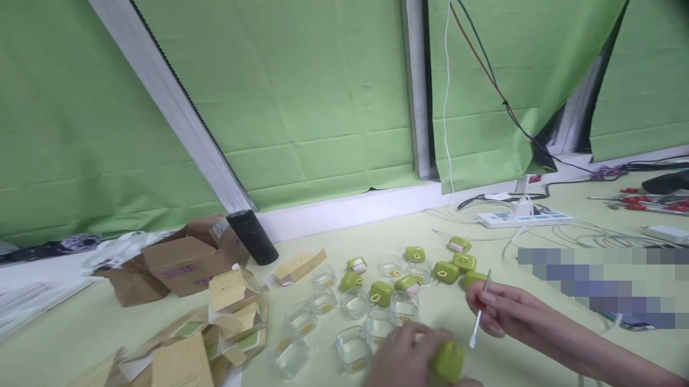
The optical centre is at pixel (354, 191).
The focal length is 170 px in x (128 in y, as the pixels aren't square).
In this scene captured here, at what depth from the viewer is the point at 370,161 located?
684mm

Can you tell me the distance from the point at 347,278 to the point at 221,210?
60.3 centimetres

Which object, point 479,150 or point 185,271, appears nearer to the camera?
point 185,271

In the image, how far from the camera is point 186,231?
1.802ft

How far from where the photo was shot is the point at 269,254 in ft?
1.756

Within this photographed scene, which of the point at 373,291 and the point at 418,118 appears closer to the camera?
the point at 373,291

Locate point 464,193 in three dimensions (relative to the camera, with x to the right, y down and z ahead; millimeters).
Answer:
(469, 13, 733)

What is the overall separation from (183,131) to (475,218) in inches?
39.51

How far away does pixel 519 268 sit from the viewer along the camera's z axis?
1.251 feet

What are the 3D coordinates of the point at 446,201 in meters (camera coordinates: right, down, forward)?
(0.387, 0.057, 0.718)

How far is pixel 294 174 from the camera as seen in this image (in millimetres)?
646

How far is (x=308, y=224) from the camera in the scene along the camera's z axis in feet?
2.135

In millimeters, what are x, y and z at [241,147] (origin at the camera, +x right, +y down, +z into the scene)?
(-375, -194, 574)

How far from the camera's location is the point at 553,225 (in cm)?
47.9

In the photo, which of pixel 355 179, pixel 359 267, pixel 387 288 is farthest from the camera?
pixel 355 179

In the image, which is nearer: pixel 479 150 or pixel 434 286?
pixel 434 286

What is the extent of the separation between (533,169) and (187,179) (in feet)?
4.521

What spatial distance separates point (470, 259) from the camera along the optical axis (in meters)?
0.375

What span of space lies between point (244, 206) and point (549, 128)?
1275mm

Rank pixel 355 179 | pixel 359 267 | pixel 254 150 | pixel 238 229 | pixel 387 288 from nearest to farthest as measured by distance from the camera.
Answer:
pixel 387 288 → pixel 359 267 → pixel 238 229 → pixel 254 150 → pixel 355 179

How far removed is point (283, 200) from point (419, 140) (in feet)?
2.046

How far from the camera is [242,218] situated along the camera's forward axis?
467 mm

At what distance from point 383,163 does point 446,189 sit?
11.63 inches
